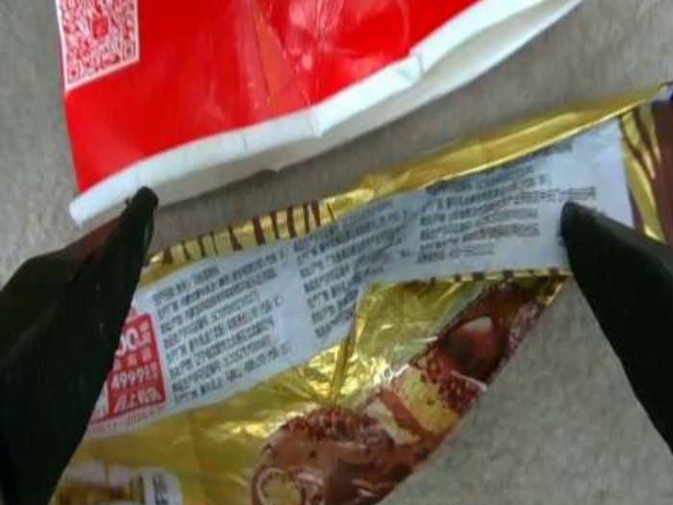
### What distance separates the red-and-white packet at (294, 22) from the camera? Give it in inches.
6

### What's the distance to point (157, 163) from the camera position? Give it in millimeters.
144

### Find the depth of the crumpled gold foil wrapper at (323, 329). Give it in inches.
6

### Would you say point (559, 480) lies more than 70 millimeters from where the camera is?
Yes

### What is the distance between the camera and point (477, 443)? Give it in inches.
6

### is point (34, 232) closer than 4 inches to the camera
No

